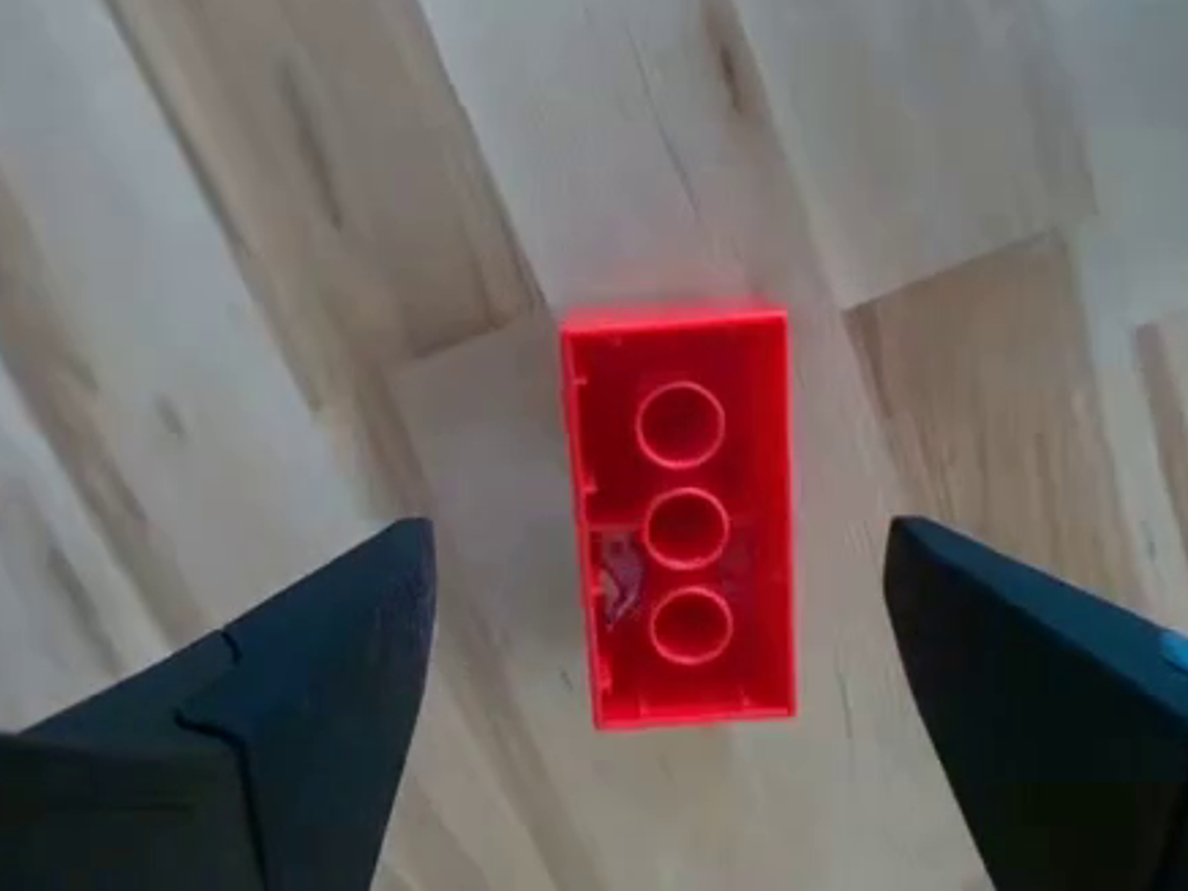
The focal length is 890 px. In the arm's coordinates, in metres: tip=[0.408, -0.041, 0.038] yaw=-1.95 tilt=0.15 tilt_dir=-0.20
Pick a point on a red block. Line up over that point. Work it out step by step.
Red block: pixel (674, 371)
Going straight down, the gripper lands at: (663, 494)
Gap right in the image ≈ 0.001 m
Gap up in the image ≈ 0.019 m
Image right, in the arm's axes = (cos(yaw), sin(yaw)) = (cos(-1.95), sin(-1.95)) = (-0.370, -0.929)
Image up, in the arm's axes = (-sin(yaw), cos(yaw)) = (0.929, -0.370)
Move = gap right · image right + gap up · image up = 0.001 · (-0.370, -0.929) + 0.019 · (0.929, -0.370) = (0.017, -0.008) m
Goal = tip + move = (0.408, -0.041) + (0.017, -0.008) = (0.425, -0.049) m
Length of the move = √(0.017² + (-0.008)²) = 0.019 m
Lined up already (within 0.02 m)? 0.019 < 0.02, so yes
